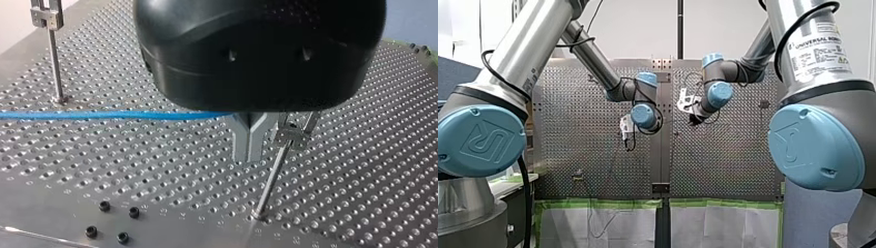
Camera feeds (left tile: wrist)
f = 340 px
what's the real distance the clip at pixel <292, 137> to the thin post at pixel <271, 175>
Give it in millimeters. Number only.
54
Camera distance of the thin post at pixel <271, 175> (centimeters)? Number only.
32.6
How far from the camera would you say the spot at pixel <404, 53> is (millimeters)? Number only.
817
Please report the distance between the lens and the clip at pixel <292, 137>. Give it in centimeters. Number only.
29.0
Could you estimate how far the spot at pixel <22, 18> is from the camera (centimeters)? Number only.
151.6
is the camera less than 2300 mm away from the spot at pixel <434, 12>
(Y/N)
Y
